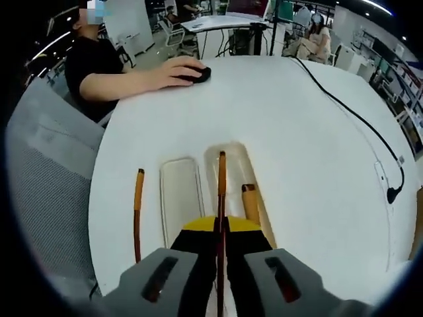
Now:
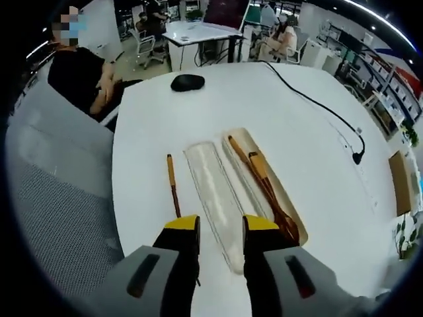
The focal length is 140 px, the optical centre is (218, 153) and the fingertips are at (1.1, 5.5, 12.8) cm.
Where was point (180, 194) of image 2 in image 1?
[142, 221]
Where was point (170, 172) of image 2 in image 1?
[137, 192]
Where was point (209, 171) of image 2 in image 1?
[182, 199]
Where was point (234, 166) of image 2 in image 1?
[214, 196]
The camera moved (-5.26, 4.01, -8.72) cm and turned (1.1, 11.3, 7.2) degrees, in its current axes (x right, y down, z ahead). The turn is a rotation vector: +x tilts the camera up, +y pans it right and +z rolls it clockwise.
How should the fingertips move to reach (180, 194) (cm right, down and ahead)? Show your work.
Match in image 1: (142, 221)
Lens distortion: too large to triangulate
Depth ≈ 21.6 cm
Right of the camera ≈ -6.3 cm
Down from the camera ≈ 6.6 cm
Offset = (right, down, depth) − fingertips = (-6.3, 6.6, 21.6) − (1.1, 5.5, 12.8) = (-7.4, 1.1, 8.8) cm
Would closing now pinch that exact spot? no
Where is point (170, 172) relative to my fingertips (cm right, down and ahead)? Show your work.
Match in image 1: (137, 192)
Lens distortion: too large to triangulate
Depth ≈ 23.2 cm
Right of the camera ≈ -8.3 cm
Down from the camera ≈ 3.2 cm
Offset = (right, down, depth) − fingertips = (-8.3, 3.2, 23.2) − (1.1, 5.5, 12.8) = (-9.4, -2.3, 10.4) cm
Would closing now pinch that exact spot? no
